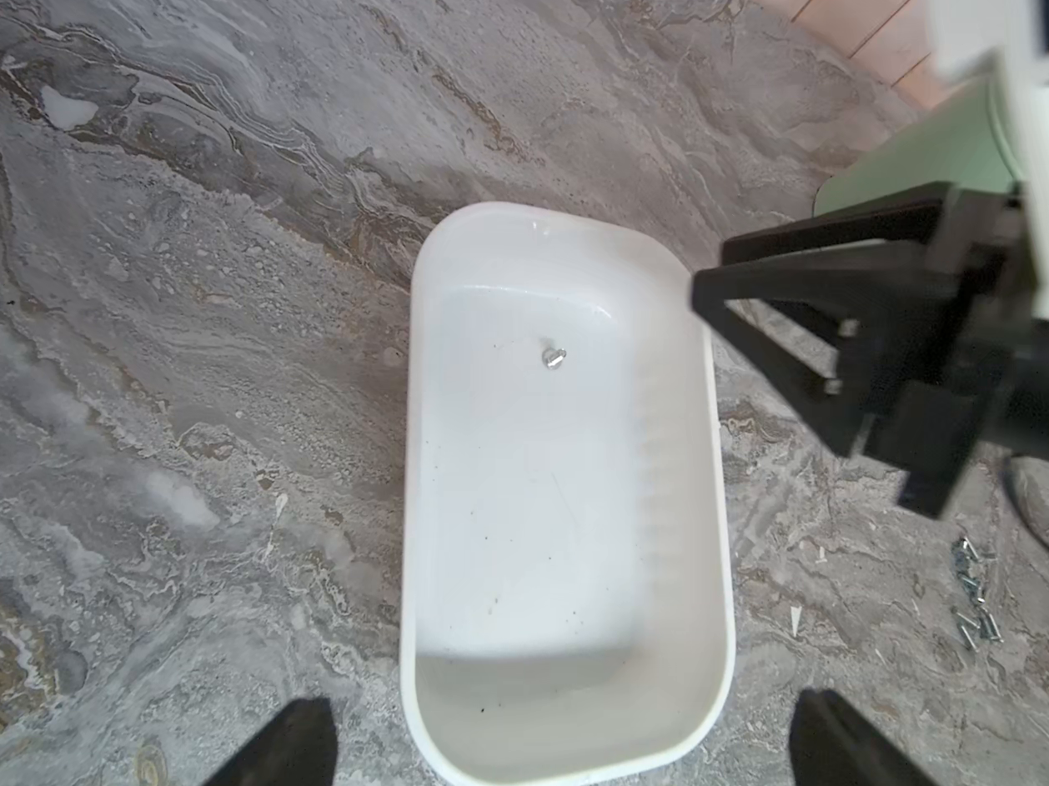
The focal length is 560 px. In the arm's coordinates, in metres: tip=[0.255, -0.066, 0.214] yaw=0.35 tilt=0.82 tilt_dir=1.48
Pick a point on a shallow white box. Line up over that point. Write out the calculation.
Shallow white box: pixel (569, 573)
Spot straight below the gripper: (417, 625)
Offset right in the image ~ 0.092 m
Offset up in the image ~ 0.014 m
Image right, in the arm's axes = (cos(yaw), sin(yaw)) = (cos(0.35), sin(0.35)) = (0.939, 0.343)
Image up, in the arm's axes = (-sin(yaw), cos(yaw)) = (-0.343, 0.939)
Move = offset right * image right + offset up * image up = 0.092 * (0.939, 0.343) + 0.014 * (-0.343, 0.939) = (0.082, 0.045) m
Target = tip + move = (0.255, -0.066) + (0.082, 0.045) = (0.337, -0.021) m
Distance to move = sqrt(0.082**2 + 0.045**2) = 0.094 m
Lined up already (within 0.02 m)? 0.094 >= 0.02, so no
